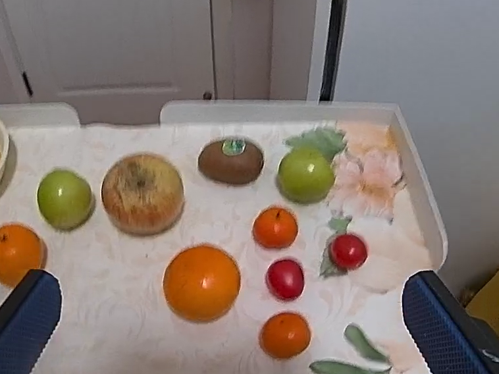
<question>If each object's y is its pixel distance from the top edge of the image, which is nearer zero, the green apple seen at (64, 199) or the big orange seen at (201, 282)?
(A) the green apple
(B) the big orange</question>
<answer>(A) the green apple</answer>
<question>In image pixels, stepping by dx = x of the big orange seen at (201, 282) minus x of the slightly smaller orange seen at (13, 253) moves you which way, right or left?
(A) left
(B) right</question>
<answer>(B) right</answer>
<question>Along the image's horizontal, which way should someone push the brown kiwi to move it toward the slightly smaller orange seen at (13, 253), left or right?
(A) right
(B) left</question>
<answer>(B) left</answer>
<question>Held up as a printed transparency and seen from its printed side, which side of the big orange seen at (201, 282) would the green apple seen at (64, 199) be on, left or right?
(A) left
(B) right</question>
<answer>(A) left</answer>
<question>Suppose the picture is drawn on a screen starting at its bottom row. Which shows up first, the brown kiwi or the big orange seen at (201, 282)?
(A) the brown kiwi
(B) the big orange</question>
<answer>(B) the big orange</answer>
